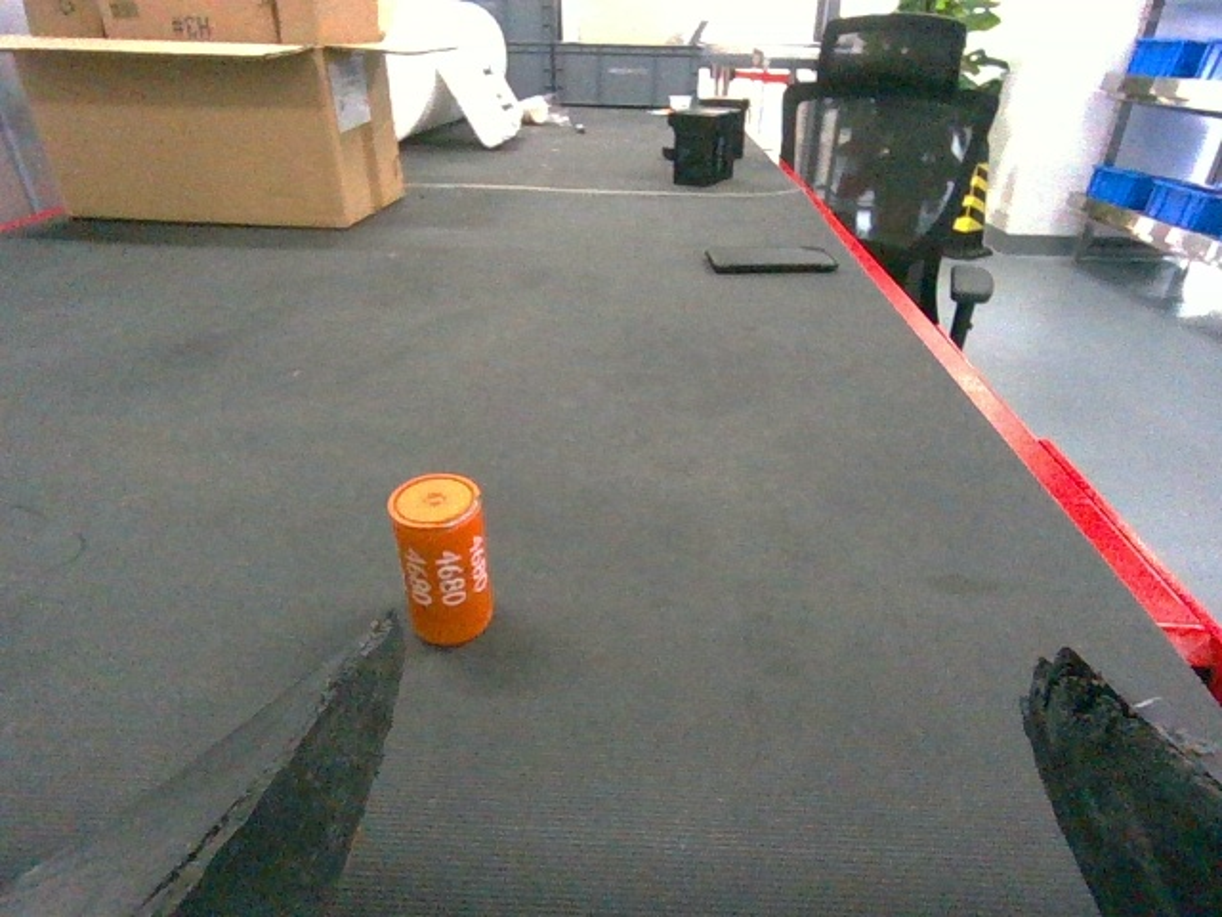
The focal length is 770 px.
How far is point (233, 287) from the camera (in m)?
0.923
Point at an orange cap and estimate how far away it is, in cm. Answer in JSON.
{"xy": [442, 558], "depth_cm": 37.0}
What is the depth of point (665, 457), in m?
0.587
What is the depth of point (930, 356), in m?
0.785
